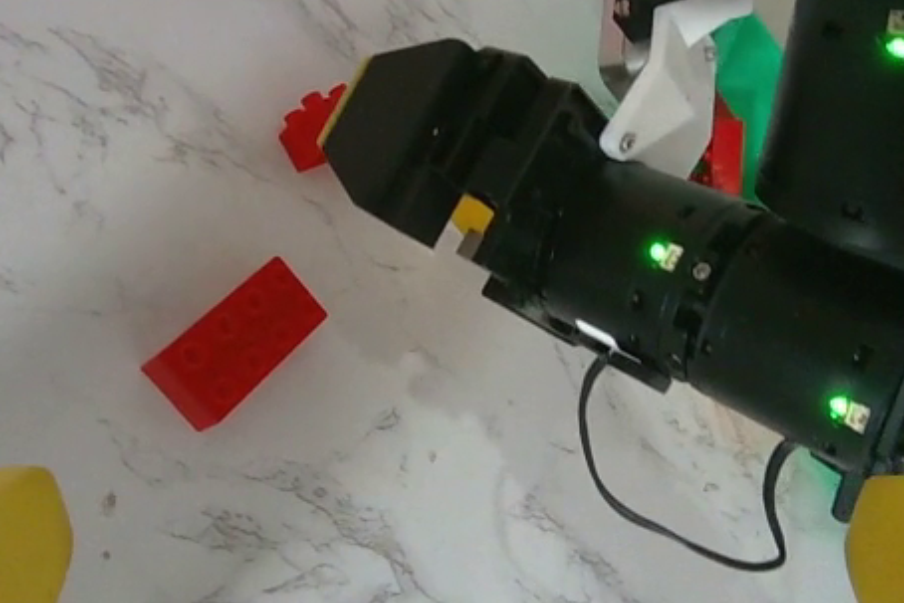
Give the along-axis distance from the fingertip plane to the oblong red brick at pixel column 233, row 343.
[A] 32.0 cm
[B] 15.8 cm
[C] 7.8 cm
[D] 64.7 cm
B
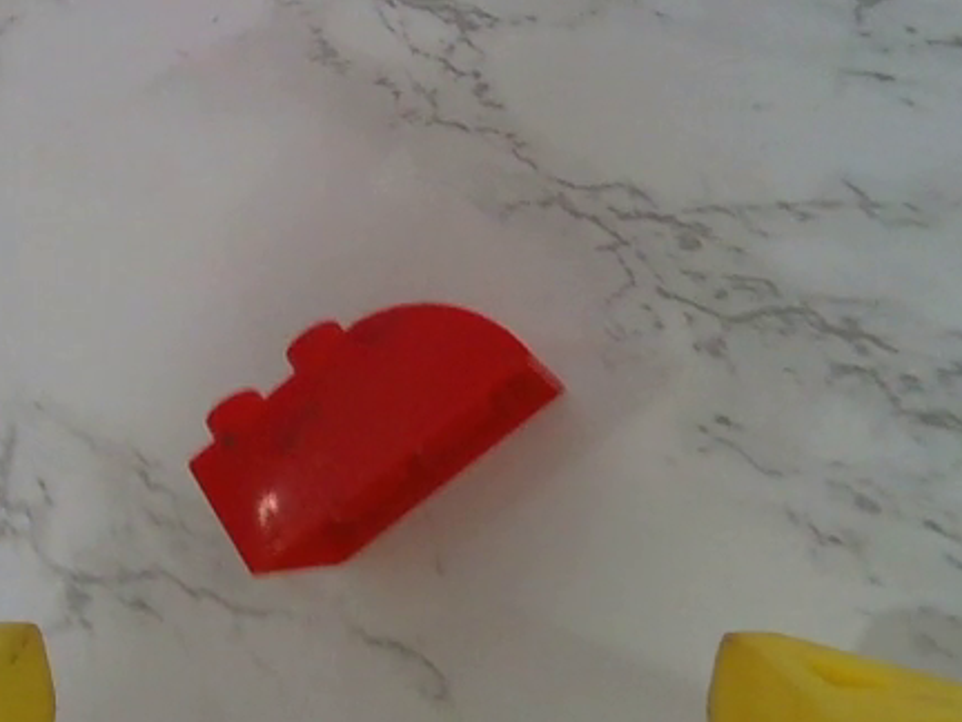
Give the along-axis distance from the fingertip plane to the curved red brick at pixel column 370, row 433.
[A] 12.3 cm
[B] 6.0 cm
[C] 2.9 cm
C
